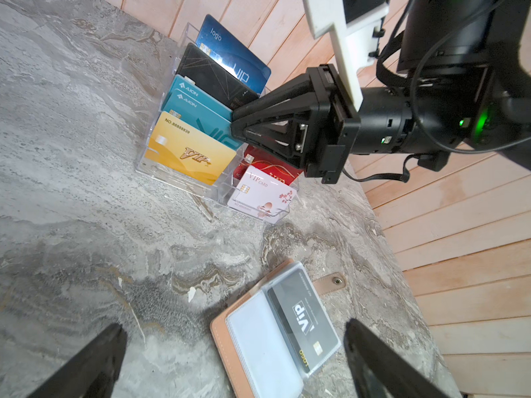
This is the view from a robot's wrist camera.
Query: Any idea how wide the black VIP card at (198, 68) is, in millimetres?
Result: 26 millimetres
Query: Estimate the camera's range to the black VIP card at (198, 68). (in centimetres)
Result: 20.2 centimetres
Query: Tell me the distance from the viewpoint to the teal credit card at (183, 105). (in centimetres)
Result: 20.3 centimetres
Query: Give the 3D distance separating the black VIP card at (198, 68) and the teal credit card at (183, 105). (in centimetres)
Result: 3.4 centimetres
